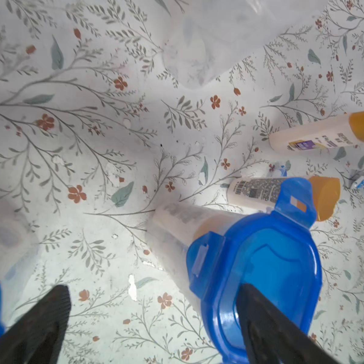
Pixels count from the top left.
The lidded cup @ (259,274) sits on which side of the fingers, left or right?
Right.

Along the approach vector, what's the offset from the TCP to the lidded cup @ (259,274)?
19 millimetres.

